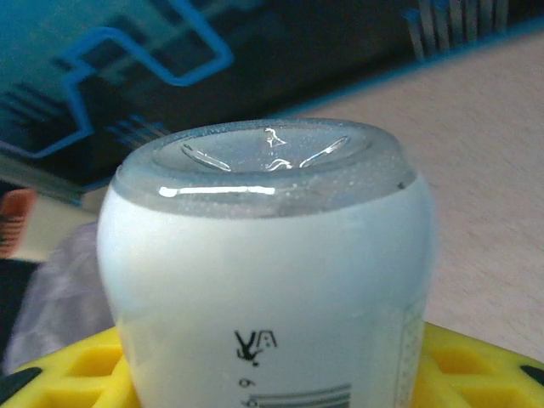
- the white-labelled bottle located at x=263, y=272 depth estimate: 50 mm
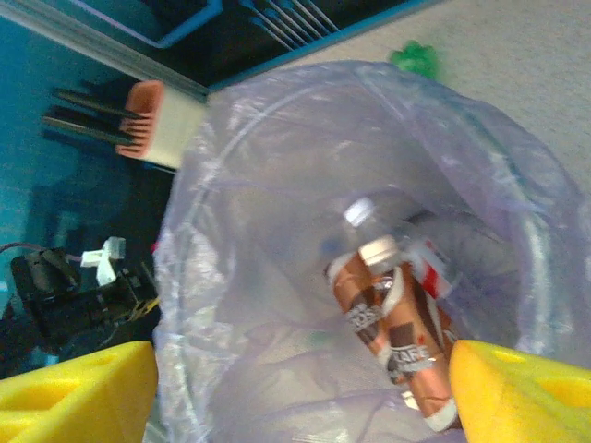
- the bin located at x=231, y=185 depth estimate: 285 mm
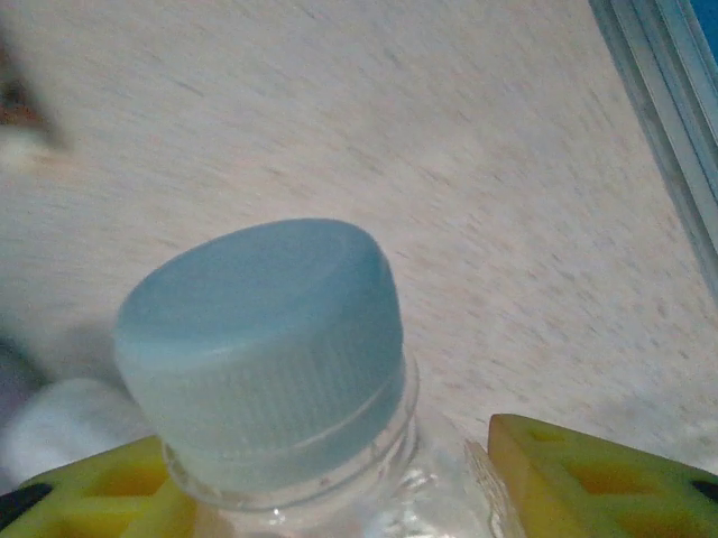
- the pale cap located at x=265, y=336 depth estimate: 48 mm
